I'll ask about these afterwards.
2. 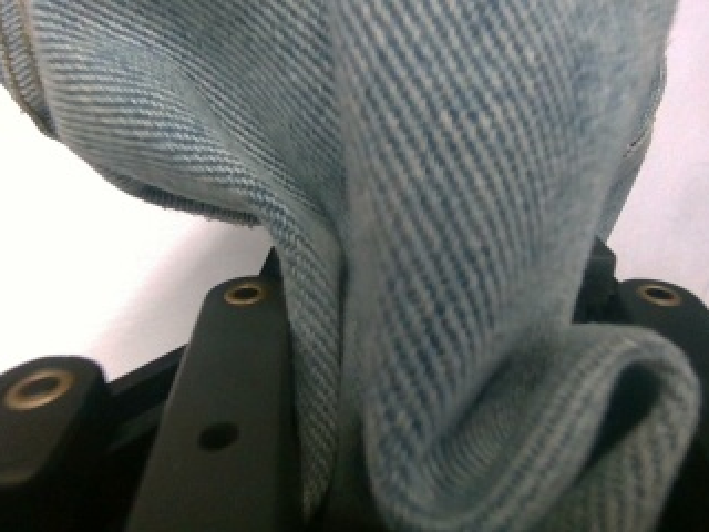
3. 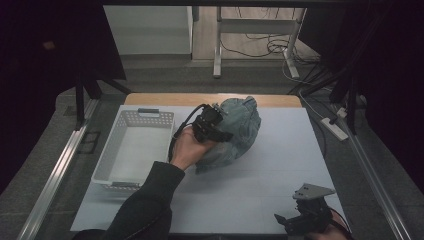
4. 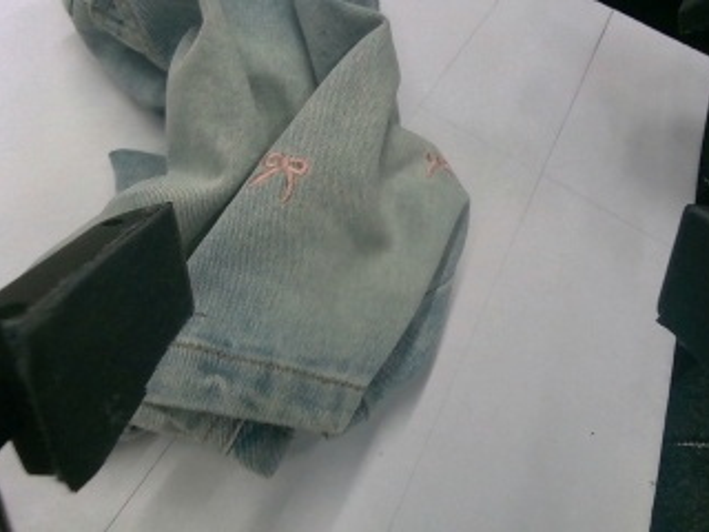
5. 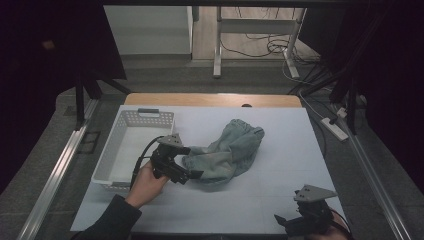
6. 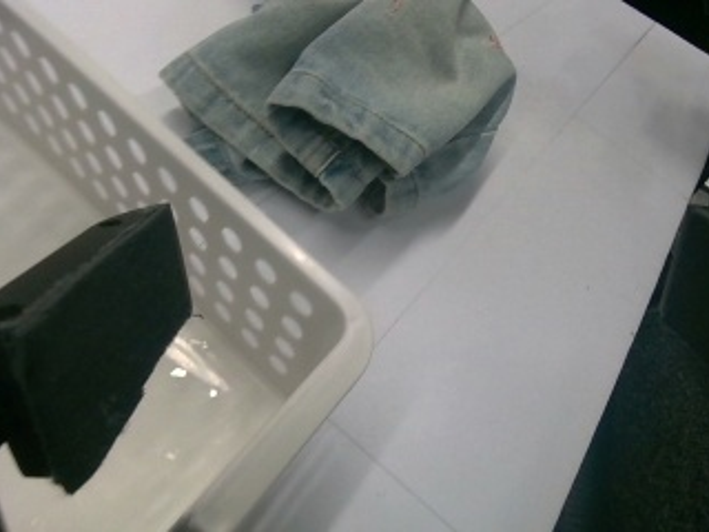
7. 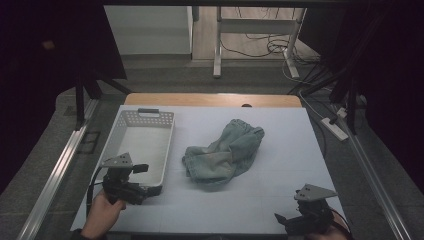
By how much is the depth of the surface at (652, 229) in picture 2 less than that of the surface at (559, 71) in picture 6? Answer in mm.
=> 121 millimeters
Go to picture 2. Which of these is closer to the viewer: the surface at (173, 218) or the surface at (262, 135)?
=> the surface at (262, 135)
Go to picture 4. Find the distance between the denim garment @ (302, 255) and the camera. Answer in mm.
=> 166 millimeters
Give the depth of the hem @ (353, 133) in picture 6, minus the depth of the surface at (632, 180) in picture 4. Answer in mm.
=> -118 millimeters
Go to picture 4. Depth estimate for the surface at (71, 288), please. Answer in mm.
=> 64 millimeters
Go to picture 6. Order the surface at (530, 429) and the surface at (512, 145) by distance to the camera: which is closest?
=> the surface at (530, 429)
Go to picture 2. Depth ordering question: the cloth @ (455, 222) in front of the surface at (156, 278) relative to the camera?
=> yes
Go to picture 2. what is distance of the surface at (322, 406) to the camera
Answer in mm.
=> 72 millimeters
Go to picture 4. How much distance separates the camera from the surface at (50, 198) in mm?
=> 241 millimeters
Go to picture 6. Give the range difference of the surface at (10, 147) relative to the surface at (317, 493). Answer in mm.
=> 47 millimeters
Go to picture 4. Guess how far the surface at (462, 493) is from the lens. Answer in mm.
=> 202 millimeters
